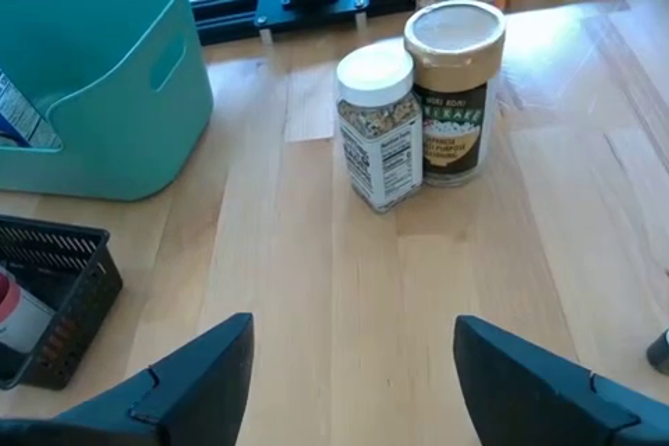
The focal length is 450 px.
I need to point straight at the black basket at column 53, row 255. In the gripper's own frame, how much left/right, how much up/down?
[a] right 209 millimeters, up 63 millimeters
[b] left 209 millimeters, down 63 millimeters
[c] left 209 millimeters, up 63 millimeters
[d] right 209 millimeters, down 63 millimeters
b
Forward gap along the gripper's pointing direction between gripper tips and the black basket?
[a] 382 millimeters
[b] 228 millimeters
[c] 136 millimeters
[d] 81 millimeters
b
